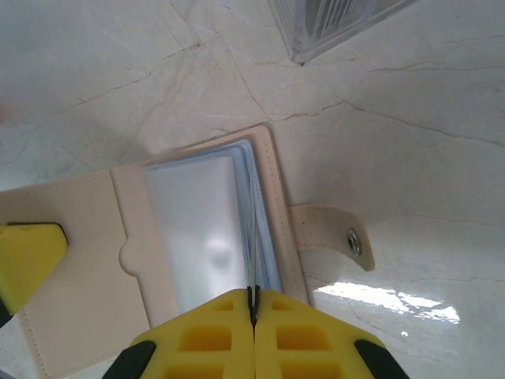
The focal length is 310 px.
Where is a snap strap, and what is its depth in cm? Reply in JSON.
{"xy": [338, 237], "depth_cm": 14.4}
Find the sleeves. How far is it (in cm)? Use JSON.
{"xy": [197, 228], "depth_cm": 16.2}
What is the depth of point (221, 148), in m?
0.16
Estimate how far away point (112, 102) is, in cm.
19.5
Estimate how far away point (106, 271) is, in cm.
17.0
